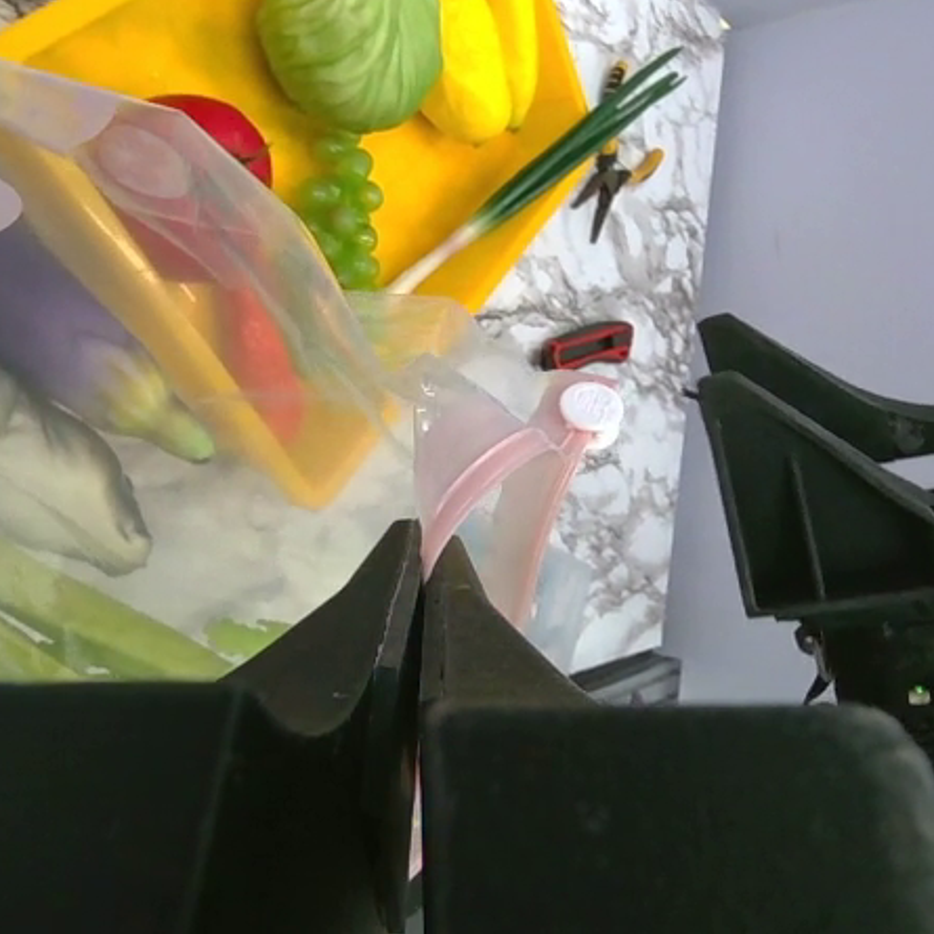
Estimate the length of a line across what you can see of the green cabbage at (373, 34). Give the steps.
Actual span ~ 9.0 cm
Edges: (261, 34), (439, 34)
Span in pixels = 439 - 261 = 178 px
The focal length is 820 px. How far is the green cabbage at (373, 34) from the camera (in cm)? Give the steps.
Distance = focal length * actual span / span in pixels = 820 * 9.0 / 178 = 41.5 cm
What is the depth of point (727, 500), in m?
0.269
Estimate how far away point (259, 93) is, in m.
0.441
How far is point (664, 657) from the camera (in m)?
0.959
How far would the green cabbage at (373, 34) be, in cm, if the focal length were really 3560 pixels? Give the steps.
Distance = focal length * actual span / span in pixels = 3560 * 9.0 / 178 = 180.0 cm
